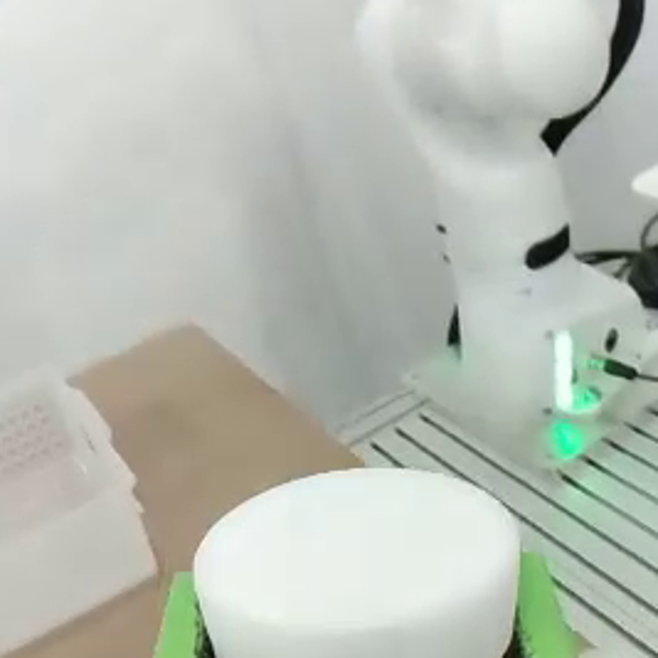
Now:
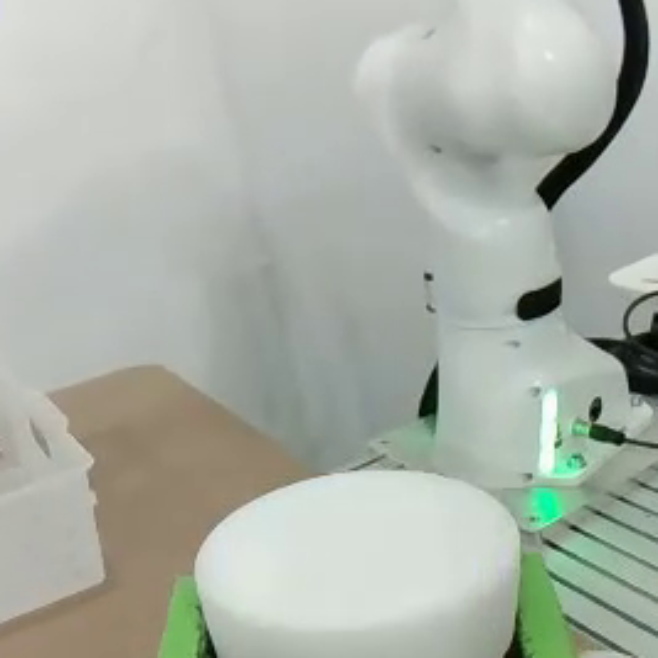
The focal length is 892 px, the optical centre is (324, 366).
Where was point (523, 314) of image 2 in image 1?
[532, 264]
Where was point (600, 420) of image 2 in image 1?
[614, 352]
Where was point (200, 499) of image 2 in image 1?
[235, 480]
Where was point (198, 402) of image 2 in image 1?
[232, 372]
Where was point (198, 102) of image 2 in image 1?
[218, 32]
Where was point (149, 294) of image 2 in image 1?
[188, 223]
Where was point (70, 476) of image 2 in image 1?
[114, 493]
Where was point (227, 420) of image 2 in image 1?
[259, 392]
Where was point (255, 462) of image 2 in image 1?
[283, 438]
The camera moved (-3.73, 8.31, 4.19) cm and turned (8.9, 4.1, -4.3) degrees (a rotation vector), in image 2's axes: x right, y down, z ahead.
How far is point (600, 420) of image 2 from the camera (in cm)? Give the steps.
Match in image 1: (614, 352)
Lens distortion: too large to triangulate
Depth ~ 77.0 cm
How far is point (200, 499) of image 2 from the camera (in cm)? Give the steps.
Match in image 1: (235, 480)
Lens distortion: small
Without the rotation = (235, 480) rotated by (-8.9, -4.1, 4.3) degrees = (152, 617)
Disparity in y = 617 - 499 = 118 px
Pixels from centre = 617 - 366 = 251 px
Depth = (focal length * move down - pixels from centre * move ahead) / disparity = (892 * 8.31 - 251 * 4.19) / 118 = (7412.52 - 1051.69) / 118 = 6360.83 / 118 = 53.9 cm
